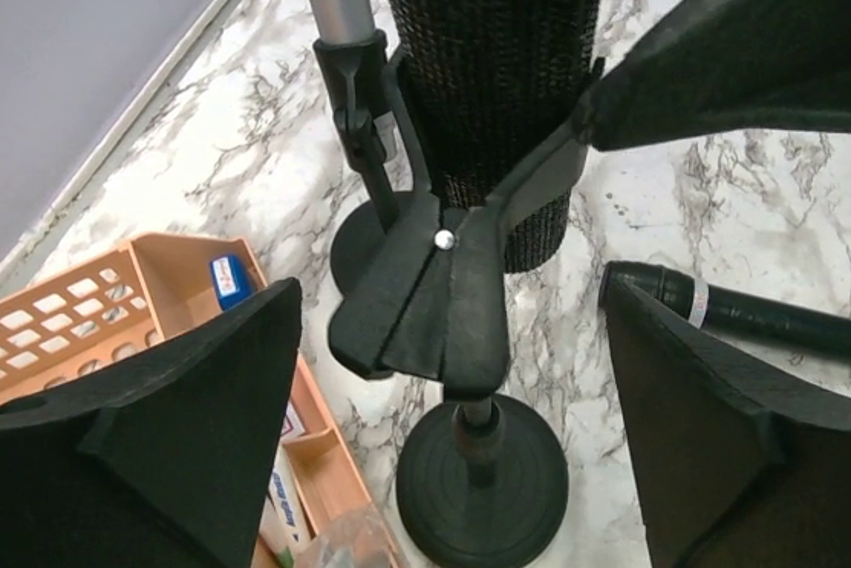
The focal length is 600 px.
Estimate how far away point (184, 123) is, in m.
0.560
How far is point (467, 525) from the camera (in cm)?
35.6
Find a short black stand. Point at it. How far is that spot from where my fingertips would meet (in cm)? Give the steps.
Where the fingertips would meet: pixel (453, 296), depth ≈ 14.9 cm
Short black stand: pixel (484, 484), depth ≈ 35.9 cm
Forward = object depth - fingertip depth = 35.9 - 14.9 = 21.0 cm
Right of the fingertips ≈ 0.9 cm
Down from the fingertips ≈ 14.0 cm
Distance = √(forward² + right² + down²) = √(21.0² + 0.9² + 14.0²) = 25.3 cm
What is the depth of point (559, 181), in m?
0.135
